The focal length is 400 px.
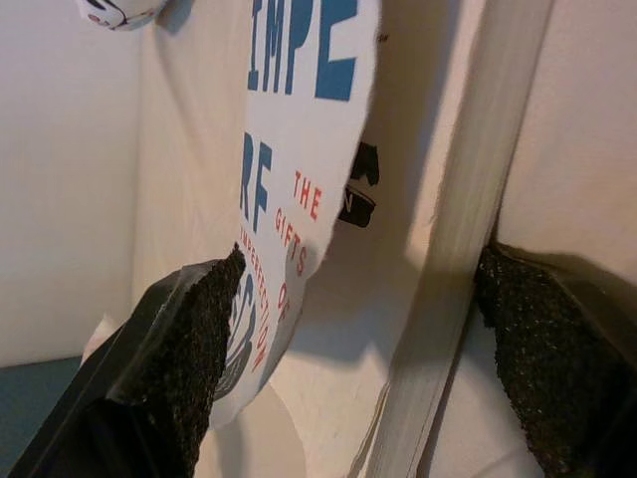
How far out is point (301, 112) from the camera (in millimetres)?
101

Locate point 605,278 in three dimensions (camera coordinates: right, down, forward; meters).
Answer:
(0.055, 0.008, 0.077)

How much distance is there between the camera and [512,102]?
89 millimetres

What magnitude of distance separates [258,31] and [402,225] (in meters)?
0.101

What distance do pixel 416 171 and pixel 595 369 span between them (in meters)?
0.050

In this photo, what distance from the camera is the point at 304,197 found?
0.307ft

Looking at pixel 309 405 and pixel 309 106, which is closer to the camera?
pixel 309 106

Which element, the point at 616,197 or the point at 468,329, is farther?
the point at 468,329

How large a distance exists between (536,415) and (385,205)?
0.178 feet

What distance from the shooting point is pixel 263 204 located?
129mm

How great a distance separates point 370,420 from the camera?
0.112m

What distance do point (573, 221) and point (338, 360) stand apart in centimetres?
7.5

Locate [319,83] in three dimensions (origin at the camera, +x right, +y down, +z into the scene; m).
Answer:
(0.001, -0.035, 0.091)

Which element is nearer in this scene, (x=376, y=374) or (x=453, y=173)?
(x=453, y=173)

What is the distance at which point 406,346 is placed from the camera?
0.099 metres

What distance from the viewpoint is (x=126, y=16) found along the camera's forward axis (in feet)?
1.186

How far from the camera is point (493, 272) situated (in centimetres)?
8.9

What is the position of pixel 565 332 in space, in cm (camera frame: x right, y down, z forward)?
(4.2, 1.6, 6.8)

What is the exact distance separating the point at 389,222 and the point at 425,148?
0.020 m

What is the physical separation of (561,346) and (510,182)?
0.040 meters

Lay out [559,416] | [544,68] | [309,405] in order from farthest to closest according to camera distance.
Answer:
[309,405], [544,68], [559,416]

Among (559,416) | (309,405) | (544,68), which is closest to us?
(559,416)

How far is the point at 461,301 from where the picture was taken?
9.7cm
